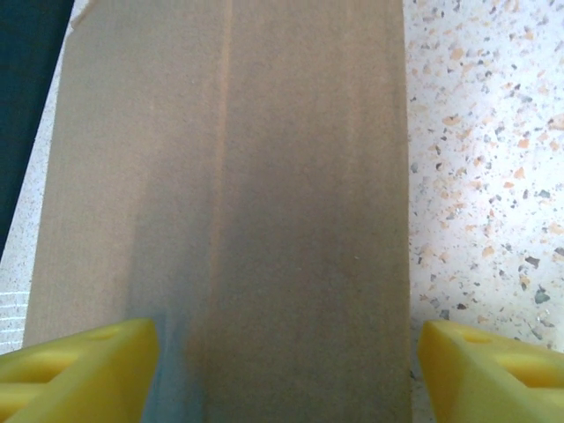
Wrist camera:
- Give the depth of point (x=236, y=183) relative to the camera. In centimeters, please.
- 10.1 cm or so.
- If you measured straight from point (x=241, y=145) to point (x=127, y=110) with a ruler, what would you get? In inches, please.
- It comes to 2.9 in.
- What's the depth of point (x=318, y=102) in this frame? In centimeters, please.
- Close to 8.9 cm.
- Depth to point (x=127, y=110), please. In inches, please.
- The camera is 5.8 in from point (x=127, y=110).
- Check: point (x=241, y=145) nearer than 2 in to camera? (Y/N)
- N
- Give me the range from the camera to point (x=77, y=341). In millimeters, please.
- It's 76 mm away.
